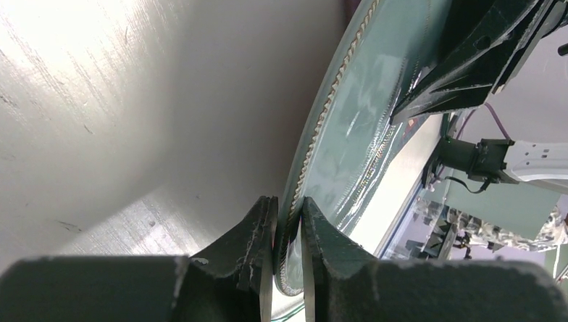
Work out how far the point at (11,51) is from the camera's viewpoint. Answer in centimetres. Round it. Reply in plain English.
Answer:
From where the picture was taken, the point at (11,51) is about 9 centimeters away.
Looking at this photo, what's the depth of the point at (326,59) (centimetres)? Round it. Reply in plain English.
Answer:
The camera sees the point at (326,59) at a depth of 21 centimeters.
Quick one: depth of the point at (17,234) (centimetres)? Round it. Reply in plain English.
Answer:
Seen from the camera, the point at (17,234) lies at a depth of 10 centimeters.
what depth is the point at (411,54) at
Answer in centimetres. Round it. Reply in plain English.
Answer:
The camera is separated from the point at (411,54) by 24 centimeters.
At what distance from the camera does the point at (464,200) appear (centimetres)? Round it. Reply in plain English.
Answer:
From the viewpoint of this photo, the point at (464,200) is 113 centimeters away.
